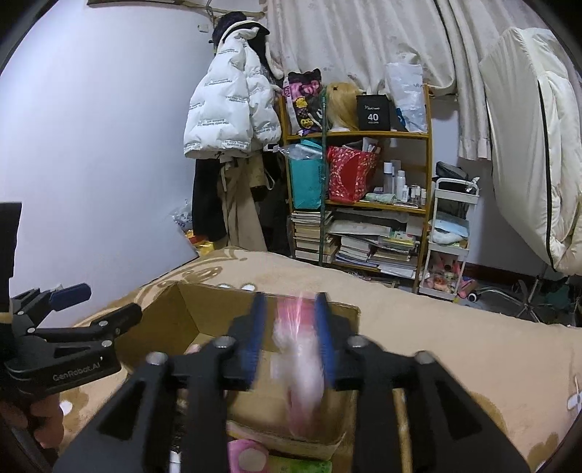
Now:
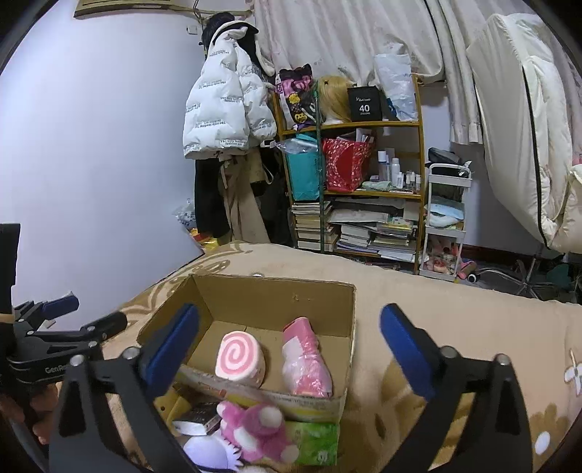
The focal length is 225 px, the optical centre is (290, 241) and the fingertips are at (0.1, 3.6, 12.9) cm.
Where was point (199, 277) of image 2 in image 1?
[184, 285]
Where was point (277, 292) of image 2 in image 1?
[269, 307]
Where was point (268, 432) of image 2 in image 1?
out of view
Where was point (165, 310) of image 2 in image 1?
[146, 317]
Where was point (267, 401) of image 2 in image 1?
[252, 436]
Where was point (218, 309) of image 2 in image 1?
[204, 321]
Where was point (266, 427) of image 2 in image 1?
[248, 470]
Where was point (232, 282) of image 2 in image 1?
[220, 293]
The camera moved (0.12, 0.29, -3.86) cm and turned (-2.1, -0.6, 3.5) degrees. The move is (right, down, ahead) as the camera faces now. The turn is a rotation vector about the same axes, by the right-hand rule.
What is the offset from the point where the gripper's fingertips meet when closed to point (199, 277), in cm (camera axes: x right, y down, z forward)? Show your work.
Match in image 1: (184, 285)
Lens distortion: small
With the camera's turn undone = (184, 285) rotated by (2.1, 0.6, -3.5) degrees = (190, 283)
Parallax in x = 190 - 199 = -9 px, too small to triangulate
Estimated depth: about 32.0 cm
Right of the camera: about -13.8 cm
Down from the camera: about 5.4 cm
Offset = (right, down, depth) - fingertips = (-13.8, 5.4, 32.0) - (0.1, 3.6, 12.9) = (-13.9, 1.8, 19.1) cm
Between the fingers? no
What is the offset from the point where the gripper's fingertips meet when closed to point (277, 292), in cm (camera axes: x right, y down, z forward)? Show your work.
Match in image 1: (269, 307)
Lens distortion: small
With the camera's turn undone = (269, 307) rotated by (2.1, 0.6, -3.5) degrees = (275, 299)
Parallax in y = 299 - 292 = 7 px, too small to triangulate
Estimated depth: about 29.4 cm
Right of the camera = (x - centre x) * depth / focal length = (277 - 290) * 29.4 / 225 = -1.7 cm
Down from the camera = (y - centre y) * depth / focal length = (292 - 241) * 29.4 / 225 = 6.7 cm
Offset = (right, down, depth) - fingertips = (-1.7, 6.7, 29.4) - (0.1, 3.6, 12.9) = (-1.8, 3.1, 16.5) cm
Between the fingers? no
